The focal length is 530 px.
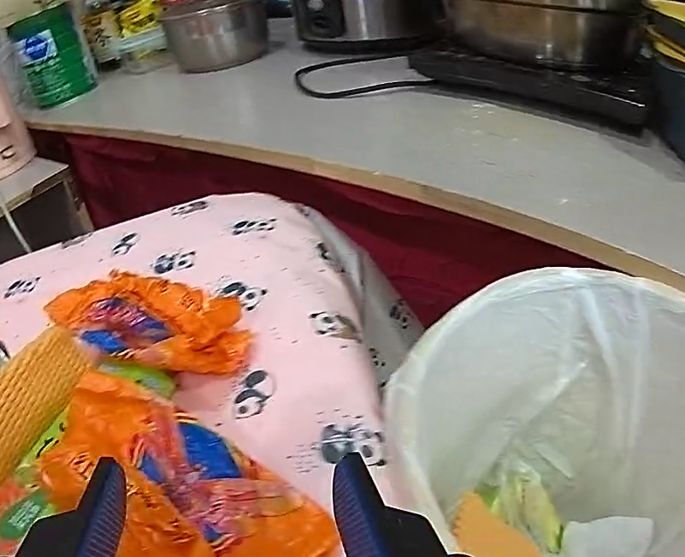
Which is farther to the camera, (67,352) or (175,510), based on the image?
(67,352)

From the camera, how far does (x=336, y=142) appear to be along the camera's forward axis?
19.53 inches

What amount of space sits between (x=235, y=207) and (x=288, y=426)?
25.4 cm

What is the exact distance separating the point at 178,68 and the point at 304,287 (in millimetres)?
710

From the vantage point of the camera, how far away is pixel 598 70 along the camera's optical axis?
20.19 inches

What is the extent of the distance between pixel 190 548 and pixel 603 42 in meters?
0.60

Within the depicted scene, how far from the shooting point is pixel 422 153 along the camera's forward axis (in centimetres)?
45.9

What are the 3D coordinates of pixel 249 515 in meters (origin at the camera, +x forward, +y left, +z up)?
(0.214, 0.038, -0.104)

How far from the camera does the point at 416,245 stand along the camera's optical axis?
0.58m

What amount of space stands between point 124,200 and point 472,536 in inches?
32.19

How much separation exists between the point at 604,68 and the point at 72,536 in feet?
2.06

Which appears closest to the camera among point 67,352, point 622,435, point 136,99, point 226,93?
point 67,352

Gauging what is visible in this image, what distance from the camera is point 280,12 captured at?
1.16 m

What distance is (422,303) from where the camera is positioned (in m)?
0.62

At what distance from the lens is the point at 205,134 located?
1.840 ft

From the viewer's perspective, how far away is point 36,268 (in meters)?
0.44

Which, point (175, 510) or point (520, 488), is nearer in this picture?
point (175, 510)

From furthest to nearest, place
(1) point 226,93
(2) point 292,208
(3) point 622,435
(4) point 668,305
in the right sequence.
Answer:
(1) point 226,93 → (2) point 292,208 → (3) point 622,435 → (4) point 668,305

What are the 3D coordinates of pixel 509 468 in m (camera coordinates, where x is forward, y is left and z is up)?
(0.408, -0.145, -0.151)

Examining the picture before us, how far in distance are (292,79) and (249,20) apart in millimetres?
189

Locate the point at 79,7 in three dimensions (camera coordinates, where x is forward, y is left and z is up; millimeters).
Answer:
(844, 474, 548)

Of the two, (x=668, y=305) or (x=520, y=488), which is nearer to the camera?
(x=668, y=305)

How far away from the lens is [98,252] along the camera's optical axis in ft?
1.45
